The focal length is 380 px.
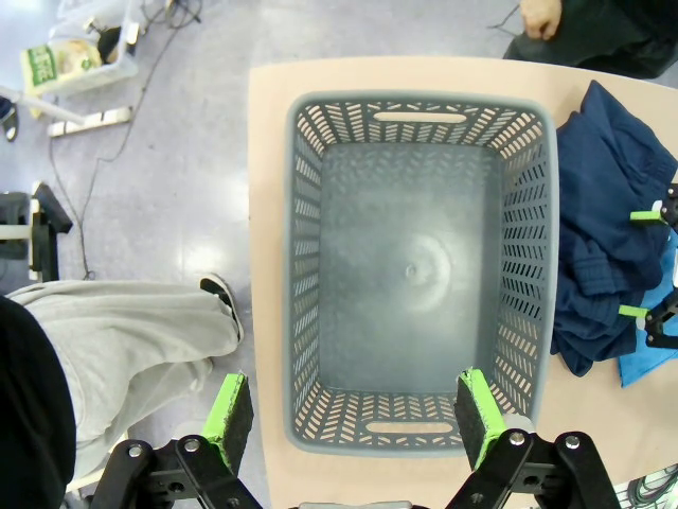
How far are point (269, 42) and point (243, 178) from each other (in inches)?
20.80

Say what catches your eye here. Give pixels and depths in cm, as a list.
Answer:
- grey slatted basket [519, 266]: 34.8 cm
- navy garment [604, 234]: 30.0 cm

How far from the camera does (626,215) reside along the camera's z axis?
0.30 meters

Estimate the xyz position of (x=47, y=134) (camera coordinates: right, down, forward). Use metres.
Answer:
(-1.394, -0.582, 1.395)

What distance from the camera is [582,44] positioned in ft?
1.73

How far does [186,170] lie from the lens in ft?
4.31

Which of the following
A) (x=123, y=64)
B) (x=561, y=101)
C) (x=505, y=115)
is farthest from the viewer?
(x=123, y=64)

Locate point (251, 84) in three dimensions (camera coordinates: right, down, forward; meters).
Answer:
(-0.104, -0.205, 0.421)

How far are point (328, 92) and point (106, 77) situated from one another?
1.52 metres

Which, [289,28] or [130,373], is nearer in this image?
[130,373]

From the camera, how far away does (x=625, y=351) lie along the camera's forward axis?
1.190ft

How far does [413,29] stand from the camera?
1.21m

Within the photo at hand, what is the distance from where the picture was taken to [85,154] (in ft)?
4.49

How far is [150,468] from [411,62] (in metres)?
0.45

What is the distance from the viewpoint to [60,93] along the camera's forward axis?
1.34 meters

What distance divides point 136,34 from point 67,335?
1.36m

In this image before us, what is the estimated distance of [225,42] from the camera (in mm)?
1283

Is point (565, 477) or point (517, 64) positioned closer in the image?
point (565, 477)
